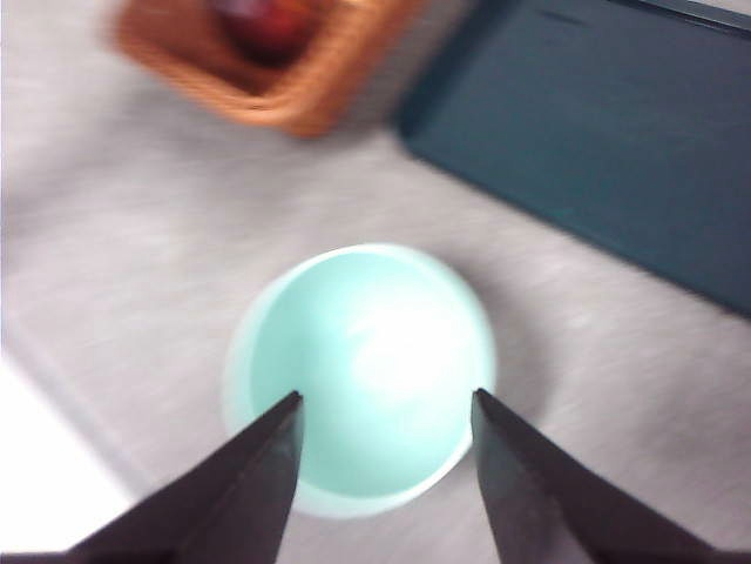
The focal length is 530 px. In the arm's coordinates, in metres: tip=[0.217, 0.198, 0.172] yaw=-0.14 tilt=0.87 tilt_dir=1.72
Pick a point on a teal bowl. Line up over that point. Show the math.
Teal bowl: at (377, 331)
Spot straight below the gripper: (486, 476)
Error right in the picture ≈ -0.055 m
Error up in the picture ≈ 0.077 m
Picture right, in the arm's axes = (cos(yaw), sin(yaw)) = (cos(-0.14), sin(-0.14)) = (0.990, -0.140)
Picture up, in the arm's axes = (-sin(yaw), cos(yaw)) = (0.140, 0.990)
Move = error right × picture right + error up × picture up = -0.055 × (0.990, -0.140) + 0.077 × (0.140, 0.990) = (-0.044, 0.084) m
Goal = tip + move = (0.217, 0.198) + (-0.044, 0.084) = (0.173, 0.282) m
Length of the move = √((-0.044)² + 0.084²) = 0.095 m
Lined up before the move (within 0.02 m)? 0.095 ≥ 0.02, so no
